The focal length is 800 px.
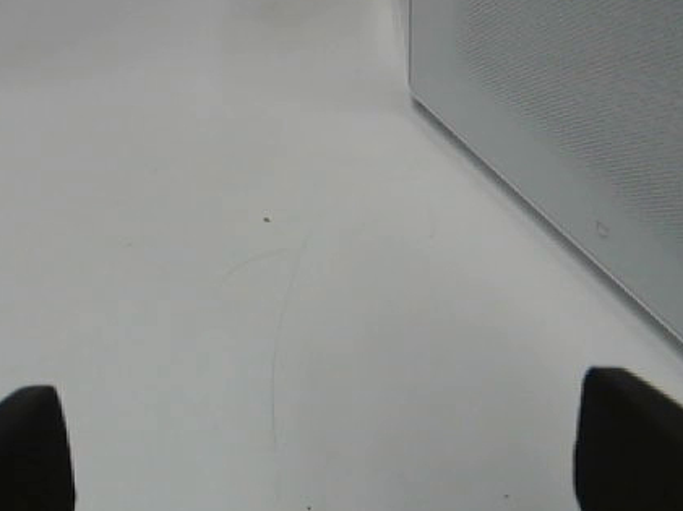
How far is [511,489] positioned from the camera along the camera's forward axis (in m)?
0.378

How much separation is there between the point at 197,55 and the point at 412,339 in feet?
1.015

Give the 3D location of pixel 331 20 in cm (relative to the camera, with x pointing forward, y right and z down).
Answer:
(63.4, -0.8, -18.6)

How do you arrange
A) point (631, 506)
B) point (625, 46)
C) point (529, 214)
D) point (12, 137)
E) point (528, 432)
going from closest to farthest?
point (631, 506) < point (625, 46) < point (528, 432) < point (529, 214) < point (12, 137)

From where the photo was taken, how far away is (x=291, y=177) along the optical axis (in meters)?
0.525

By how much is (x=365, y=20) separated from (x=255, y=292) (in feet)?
0.897

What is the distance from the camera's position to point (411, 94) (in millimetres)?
567

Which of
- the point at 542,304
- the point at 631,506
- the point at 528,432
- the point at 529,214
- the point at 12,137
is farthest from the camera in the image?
the point at 12,137

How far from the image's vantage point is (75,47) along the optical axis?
0.636 metres

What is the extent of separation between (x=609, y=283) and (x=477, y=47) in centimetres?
15.0

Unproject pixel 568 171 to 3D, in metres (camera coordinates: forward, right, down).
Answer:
(0.426, 0.120, -0.044)

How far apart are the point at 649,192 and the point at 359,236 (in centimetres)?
17.3

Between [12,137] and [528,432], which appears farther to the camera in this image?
[12,137]

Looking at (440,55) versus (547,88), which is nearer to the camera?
(547,88)

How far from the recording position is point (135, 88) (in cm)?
59.8

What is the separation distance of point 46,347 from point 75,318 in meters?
0.023

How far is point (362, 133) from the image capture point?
546mm

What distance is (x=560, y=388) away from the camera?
410mm

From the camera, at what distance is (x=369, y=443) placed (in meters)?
0.398

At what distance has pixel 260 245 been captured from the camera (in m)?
0.489

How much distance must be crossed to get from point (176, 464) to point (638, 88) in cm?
27.9

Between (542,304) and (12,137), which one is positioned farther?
(12,137)

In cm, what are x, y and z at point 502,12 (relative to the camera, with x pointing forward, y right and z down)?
(41.2, 8.2, -12.4)
